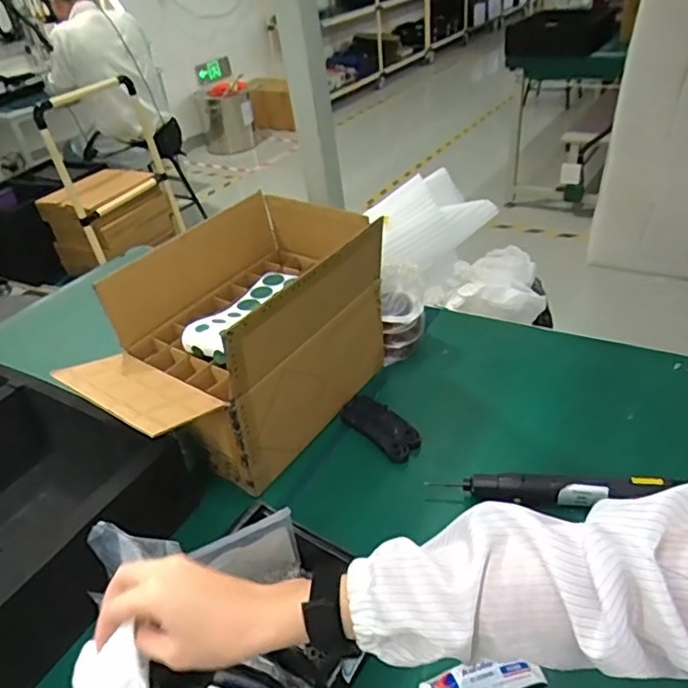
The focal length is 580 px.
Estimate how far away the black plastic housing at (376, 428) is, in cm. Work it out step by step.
Endpoints: (349, 401), (412, 452)
True size ≈ 11.1 cm
Size in the image = √((412 - 349)² + (452 - 401)²) = 81 px
Distance = focal length × true size / size in the image = 580 × 11.1 / 81 = 79.5 cm
